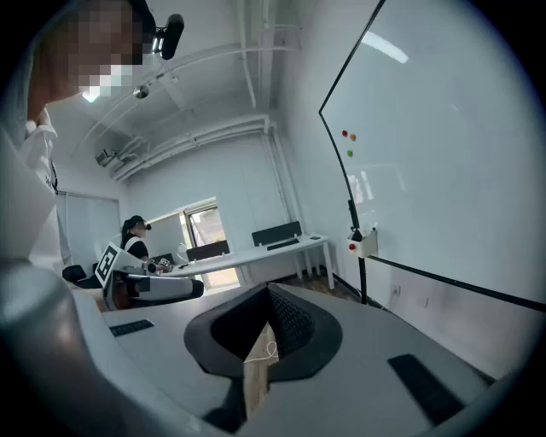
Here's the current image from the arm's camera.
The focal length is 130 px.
### What is the direct line distance between the surface at (317, 156) and the box at (364, 244) (metres)?
The box at (364, 244) lies at a distance from the surface at (317, 156) of about 1.35 m.

### Could you estimate how far the surface at (210, 171) is from the camera (metres)?
The surface at (210, 171) appears at a camera distance of 2.16 m.

### What depth would a depth sensor at the camera report for the box at (364, 244) (metres)?
The picture puts the box at (364, 244) at a depth of 0.51 m.

### Which of the surface at (317, 156) or the surface at (268, 191) is the shorter distance from the camera?
The surface at (317, 156) and the surface at (268, 191) differ in depth, and the closer of them is the surface at (317, 156).

